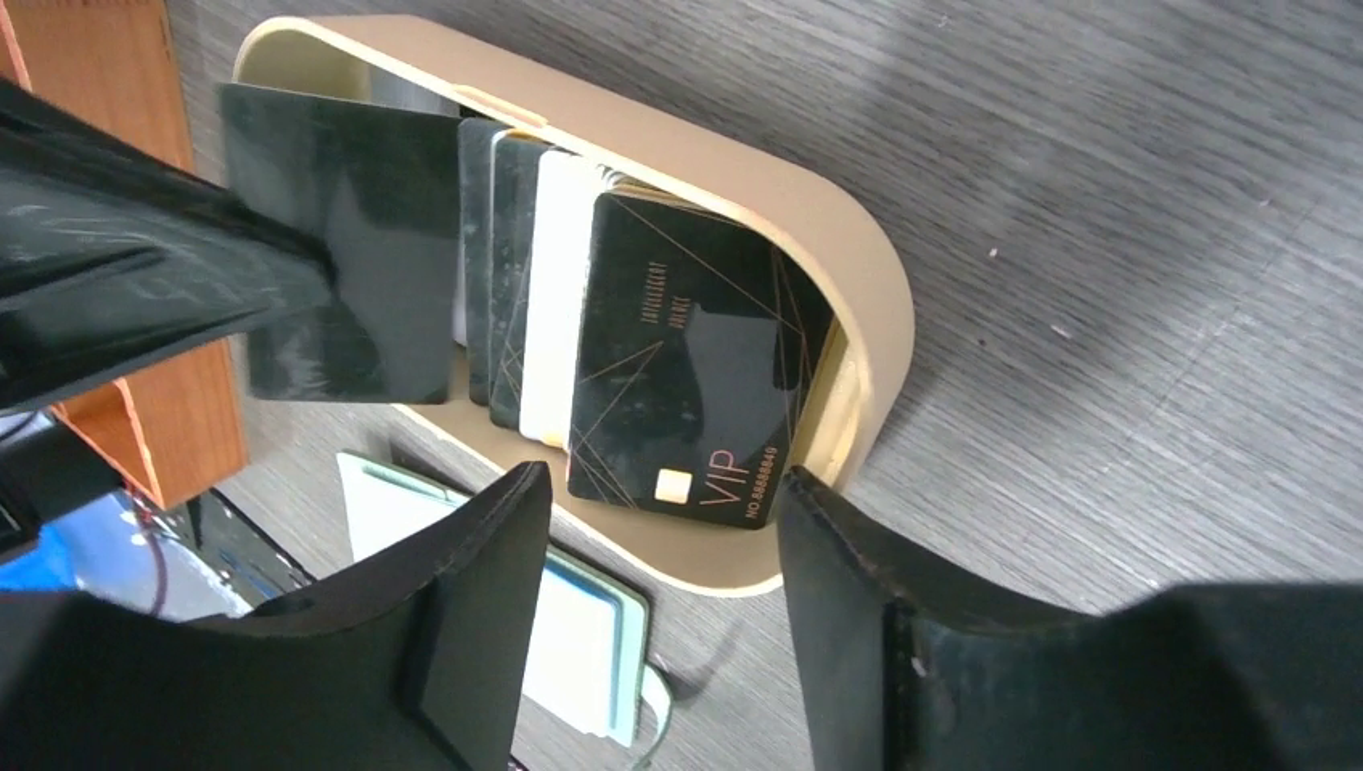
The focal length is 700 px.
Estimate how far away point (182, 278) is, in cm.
15.9
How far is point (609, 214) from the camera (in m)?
0.142
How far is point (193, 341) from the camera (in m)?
0.167
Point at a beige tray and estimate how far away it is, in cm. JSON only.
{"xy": [304, 55], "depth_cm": 18.3}
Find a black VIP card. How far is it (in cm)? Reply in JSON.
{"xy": [708, 317], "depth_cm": 15.4}
